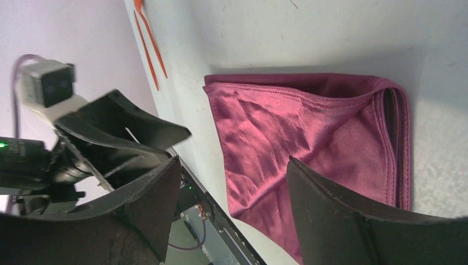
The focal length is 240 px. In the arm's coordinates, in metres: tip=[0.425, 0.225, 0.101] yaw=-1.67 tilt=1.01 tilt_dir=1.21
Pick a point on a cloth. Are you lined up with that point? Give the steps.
Cloth: pixel (329, 118)
Where the gripper would land if lowered vertically: (307, 125)
Offset right in the picture ~ 0.015 m
Offset up in the picture ~ 0.015 m
Picture right, in the arm's axes = (cos(yaw), sin(yaw)) = (cos(-1.67), sin(-1.67)) = (-0.099, -0.995)
Picture up, in the arm's axes = (-sin(yaw), cos(yaw)) = (0.995, -0.099)
Move = offset right * picture right + offset up * picture up = 0.015 * (-0.099, -0.995) + 0.015 * (0.995, -0.099) = (0.013, -0.016) m
Goal = tip + move = (0.425, 0.225) + (0.013, -0.016) = (0.438, 0.209) m
Distance to move = sqrt(0.013**2 + (-0.016)**2) = 0.021 m
Lined up (within 0.02 m)? 0.021 >= 0.02, so no
